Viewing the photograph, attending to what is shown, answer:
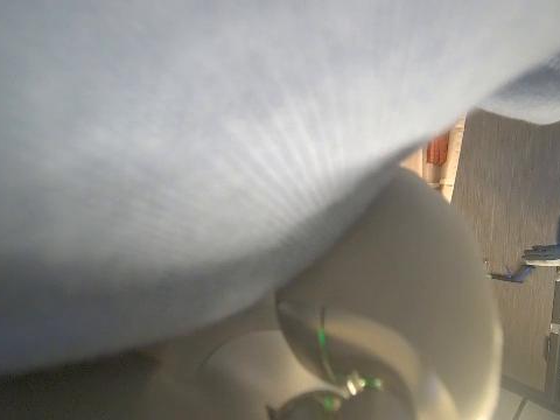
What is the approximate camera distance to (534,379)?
5.515ft

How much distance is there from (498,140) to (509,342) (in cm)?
130.5

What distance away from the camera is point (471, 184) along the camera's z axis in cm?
192.5

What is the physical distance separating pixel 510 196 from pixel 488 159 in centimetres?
27.8

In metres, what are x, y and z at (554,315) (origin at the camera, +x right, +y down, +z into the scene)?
(1.722, 0.613, 1.591)

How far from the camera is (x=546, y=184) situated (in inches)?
62.87

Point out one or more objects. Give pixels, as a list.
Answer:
- blue cloth [183, 153]

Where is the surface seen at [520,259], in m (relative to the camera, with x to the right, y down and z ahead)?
(1.617, 0.309, 1.713)

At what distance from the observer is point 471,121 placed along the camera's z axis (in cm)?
190.2

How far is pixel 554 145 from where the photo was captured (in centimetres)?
156.4

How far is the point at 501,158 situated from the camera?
177.3 cm

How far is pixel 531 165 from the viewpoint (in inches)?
65.00

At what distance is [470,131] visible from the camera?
1.911 meters

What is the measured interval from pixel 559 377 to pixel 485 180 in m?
1.226
